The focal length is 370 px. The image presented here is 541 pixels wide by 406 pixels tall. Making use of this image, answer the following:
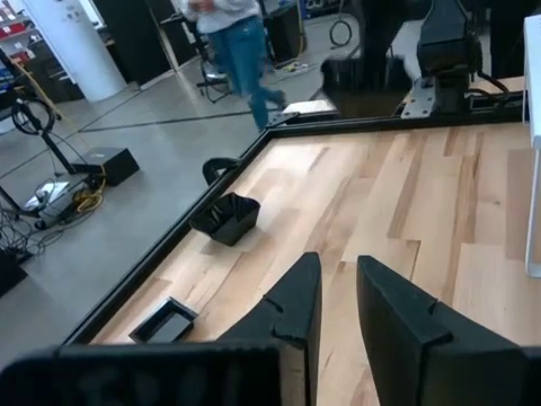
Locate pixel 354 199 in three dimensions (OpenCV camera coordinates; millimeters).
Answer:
(123, -6, 522)

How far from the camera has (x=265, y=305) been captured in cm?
7.4

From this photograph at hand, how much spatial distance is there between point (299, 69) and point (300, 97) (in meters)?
0.851

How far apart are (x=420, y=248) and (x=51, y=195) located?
3296 mm

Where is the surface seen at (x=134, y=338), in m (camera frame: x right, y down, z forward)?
(-0.154, 0.155, 0.431)

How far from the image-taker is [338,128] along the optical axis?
0.704 m

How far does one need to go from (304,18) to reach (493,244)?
557.3 centimetres

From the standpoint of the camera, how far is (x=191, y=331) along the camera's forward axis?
0.428 metres

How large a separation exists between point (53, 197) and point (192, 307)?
3.035m

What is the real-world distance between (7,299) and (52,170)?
167.6cm

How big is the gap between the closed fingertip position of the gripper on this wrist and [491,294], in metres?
0.296

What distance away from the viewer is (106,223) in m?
2.739

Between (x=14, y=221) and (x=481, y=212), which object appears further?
(x=14, y=221)

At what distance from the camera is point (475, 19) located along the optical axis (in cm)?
54.8

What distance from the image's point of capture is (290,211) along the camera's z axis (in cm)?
55.1

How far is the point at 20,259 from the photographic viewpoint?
267.4 cm

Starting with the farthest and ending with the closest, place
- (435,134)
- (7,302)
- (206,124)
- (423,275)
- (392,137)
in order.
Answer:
1. (206,124)
2. (7,302)
3. (392,137)
4. (435,134)
5. (423,275)

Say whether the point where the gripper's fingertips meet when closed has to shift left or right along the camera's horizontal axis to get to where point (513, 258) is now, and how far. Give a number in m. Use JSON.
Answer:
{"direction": "right", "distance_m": 0.227}

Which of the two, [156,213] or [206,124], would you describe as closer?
[156,213]

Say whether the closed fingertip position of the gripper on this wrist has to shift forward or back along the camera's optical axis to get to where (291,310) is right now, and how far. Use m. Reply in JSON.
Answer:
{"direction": "back", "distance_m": 0.037}

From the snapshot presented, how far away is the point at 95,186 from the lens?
3232mm

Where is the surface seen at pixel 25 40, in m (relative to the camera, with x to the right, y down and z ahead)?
(-3.125, -2.091, 4.996)

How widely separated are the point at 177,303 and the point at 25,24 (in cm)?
591.0

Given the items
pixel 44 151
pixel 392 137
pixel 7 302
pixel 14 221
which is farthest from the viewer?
pixel 44 151

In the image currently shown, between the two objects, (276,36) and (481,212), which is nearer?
(481,212)

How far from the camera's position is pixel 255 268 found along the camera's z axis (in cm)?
47.6

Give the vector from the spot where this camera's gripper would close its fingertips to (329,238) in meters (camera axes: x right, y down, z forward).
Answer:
(0.057, 0.026, 0.364)
